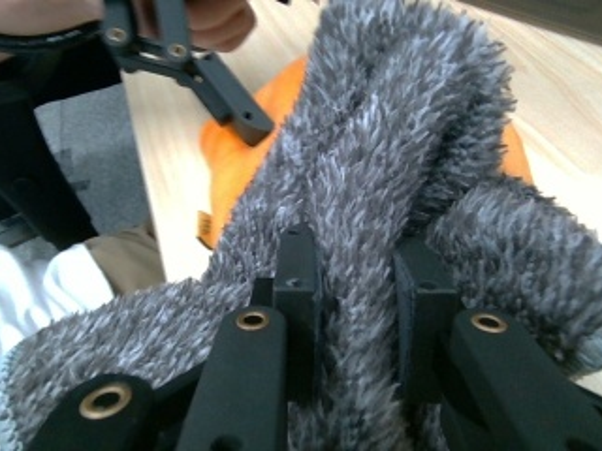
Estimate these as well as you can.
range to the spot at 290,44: 13.2 inches
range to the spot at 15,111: 14.8 inches
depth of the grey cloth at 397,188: 3.1 inches
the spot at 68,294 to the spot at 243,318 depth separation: 10.3 inches
